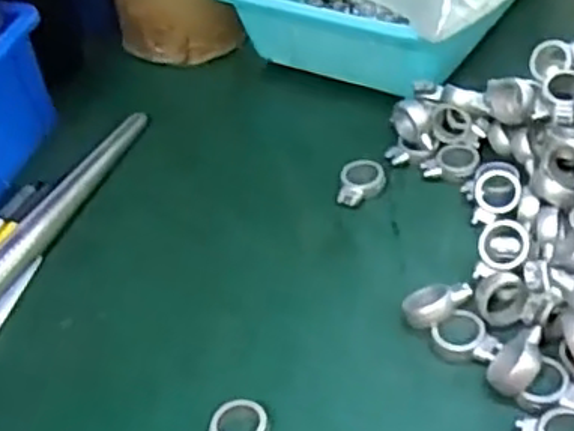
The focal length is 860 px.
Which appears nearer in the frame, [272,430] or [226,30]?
[272,430]

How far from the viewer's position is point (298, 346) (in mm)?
436

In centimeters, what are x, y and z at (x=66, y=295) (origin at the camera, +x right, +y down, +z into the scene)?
(-11.9, 4.3, 47.2)

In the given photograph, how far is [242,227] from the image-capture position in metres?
0.51

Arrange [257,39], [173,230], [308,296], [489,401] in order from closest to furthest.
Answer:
1. [489,401]
2. [308,296]
3. [173,230]
4. [257,39]

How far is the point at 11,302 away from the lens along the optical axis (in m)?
0.47

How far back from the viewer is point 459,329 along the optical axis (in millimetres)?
410

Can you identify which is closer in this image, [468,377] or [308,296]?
[468,377]

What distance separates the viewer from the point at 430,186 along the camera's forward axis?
19.74 inches

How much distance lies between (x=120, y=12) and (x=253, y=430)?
1.164 ft

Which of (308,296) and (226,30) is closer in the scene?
(308,296)

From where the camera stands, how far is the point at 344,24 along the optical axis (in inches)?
20.83

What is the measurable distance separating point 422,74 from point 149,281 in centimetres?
20.8

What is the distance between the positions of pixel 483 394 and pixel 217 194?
0.699ft

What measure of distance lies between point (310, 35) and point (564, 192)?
0.684ft

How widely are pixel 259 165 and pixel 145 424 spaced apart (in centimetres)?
19.5

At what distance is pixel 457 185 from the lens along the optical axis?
1.631 feet

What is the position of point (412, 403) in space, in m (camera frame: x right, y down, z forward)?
(0.058, 0.086, 0.396)

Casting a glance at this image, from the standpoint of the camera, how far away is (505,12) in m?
0.62

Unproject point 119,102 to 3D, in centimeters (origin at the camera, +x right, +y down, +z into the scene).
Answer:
(-11.6, -7.8, 60.1)

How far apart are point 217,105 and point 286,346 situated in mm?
219

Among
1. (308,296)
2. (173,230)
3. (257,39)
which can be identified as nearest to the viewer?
(308,296)

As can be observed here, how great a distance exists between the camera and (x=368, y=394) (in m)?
0.41
